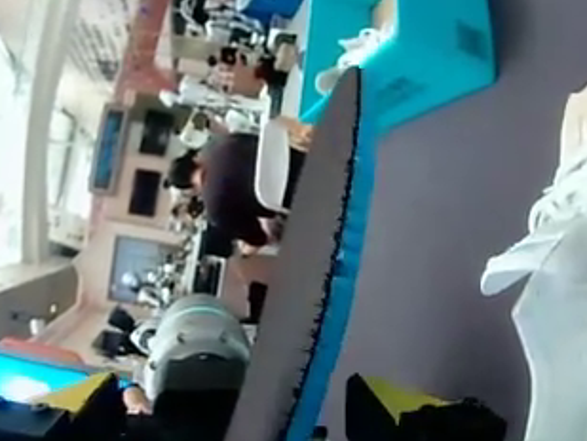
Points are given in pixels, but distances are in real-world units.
distance between the spot at [487, 229] and the spot at [529, 95] ... 0.5 ft
distance between the spot at [118, 183] and the spot at [37, 130] ... 6.2 ft
distance between the spot at [120, 27] and the spot at [265, 215] ... 19.9 ft
the spot at [37, 130] camera depth ... 19.9 ft
the spot at [529, 95] camera distance ... 1.2 ft
measured depth of the spot at [265, 215] ... 6.4 ft
depth to the spot at [118, 183] ... 21.7 ft
